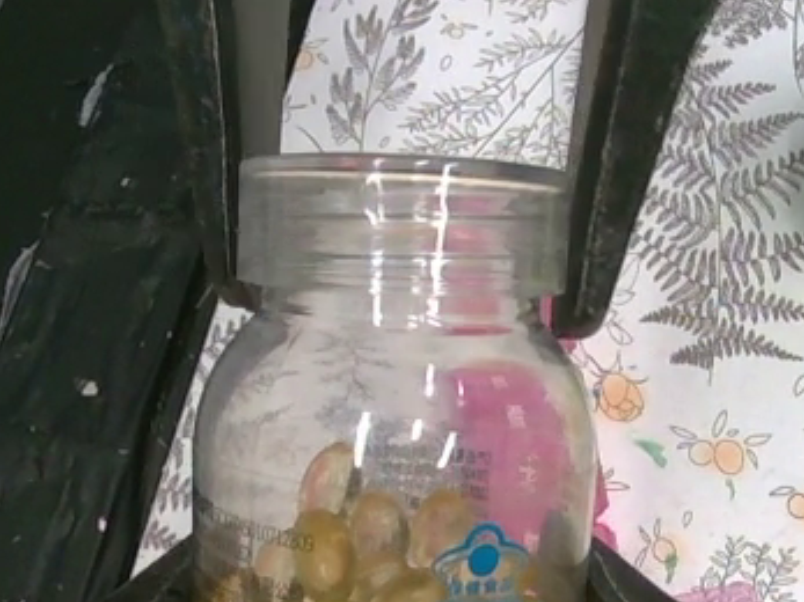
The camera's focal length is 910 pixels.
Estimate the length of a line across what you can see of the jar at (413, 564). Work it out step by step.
Actual size ≈ 4.7 cm
Edge pixels: (195, 564), (585, 564)
Apparent size = 585 - 195 = 390 px
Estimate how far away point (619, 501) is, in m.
0.32
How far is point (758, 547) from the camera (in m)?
0.32
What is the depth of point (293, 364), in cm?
10.2
